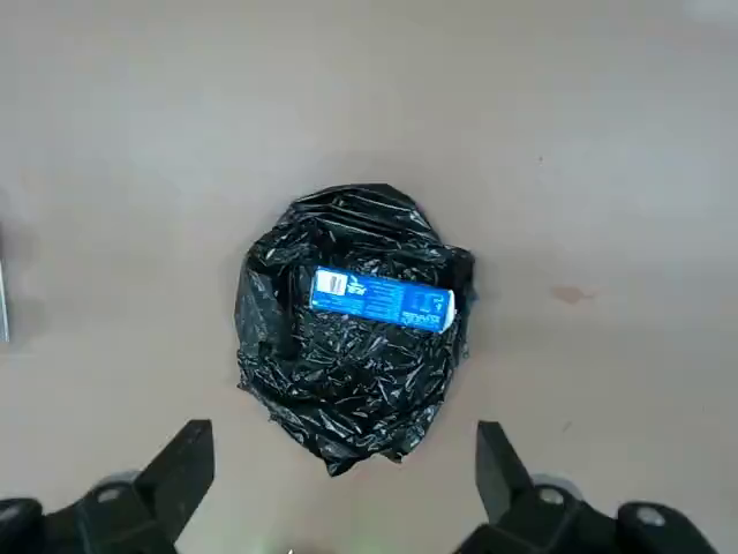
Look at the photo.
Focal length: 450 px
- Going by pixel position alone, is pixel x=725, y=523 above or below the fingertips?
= below
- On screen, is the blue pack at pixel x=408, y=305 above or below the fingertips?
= above
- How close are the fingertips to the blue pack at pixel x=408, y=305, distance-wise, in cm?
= 42.8
